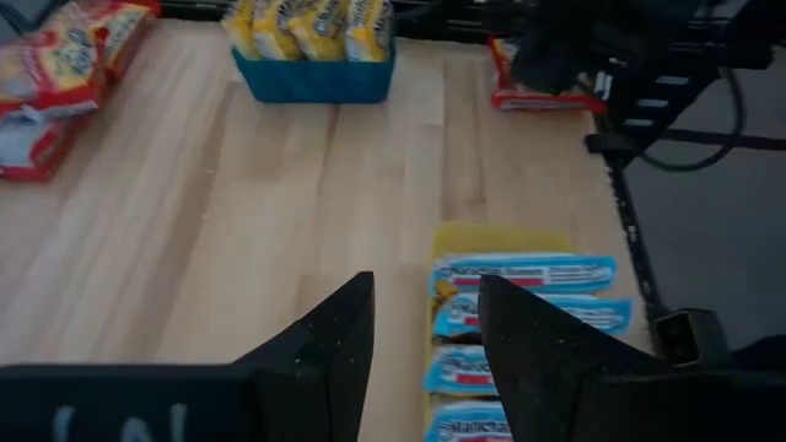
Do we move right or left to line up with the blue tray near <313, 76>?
left

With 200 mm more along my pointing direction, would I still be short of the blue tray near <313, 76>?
yes

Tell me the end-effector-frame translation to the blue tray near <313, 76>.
left: 106 mm, up: 60 mm, forward: 394 mm

